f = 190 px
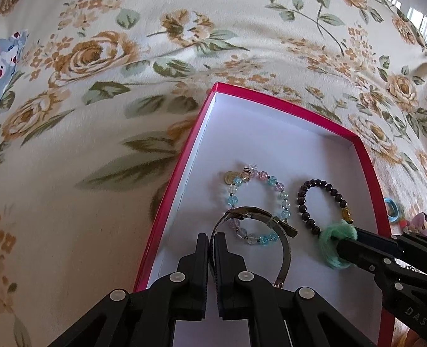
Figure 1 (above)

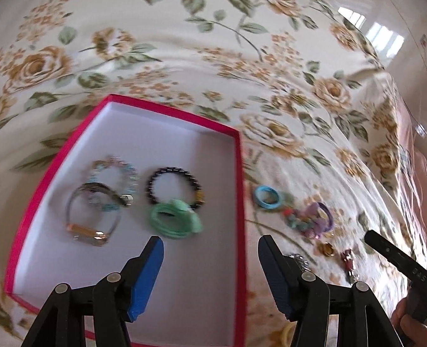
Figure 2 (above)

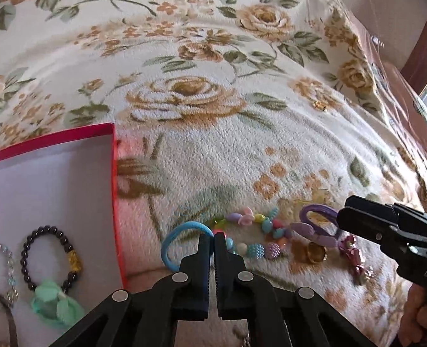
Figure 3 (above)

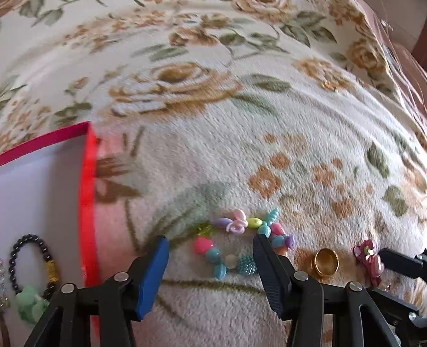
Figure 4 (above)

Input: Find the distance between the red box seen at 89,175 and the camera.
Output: 131 millimeters
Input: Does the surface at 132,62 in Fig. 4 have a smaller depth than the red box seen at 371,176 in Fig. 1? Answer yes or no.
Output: no
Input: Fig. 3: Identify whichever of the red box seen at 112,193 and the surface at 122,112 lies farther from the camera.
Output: the surface at 122,112
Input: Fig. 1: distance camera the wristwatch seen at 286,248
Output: 124 millimeters
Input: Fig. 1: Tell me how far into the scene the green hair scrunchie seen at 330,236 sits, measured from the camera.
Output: 136 millimeters
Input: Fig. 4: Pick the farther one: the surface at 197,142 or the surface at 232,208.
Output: the surface at 197,142
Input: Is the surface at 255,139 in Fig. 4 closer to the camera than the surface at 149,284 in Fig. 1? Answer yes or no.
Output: no
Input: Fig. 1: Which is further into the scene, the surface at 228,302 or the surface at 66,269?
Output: the surface at 66,269
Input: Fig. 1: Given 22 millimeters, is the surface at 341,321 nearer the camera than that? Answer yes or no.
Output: no
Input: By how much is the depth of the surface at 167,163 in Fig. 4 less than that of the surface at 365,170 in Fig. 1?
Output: 40 millimeters
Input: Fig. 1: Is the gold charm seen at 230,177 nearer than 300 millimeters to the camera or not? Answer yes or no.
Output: yes
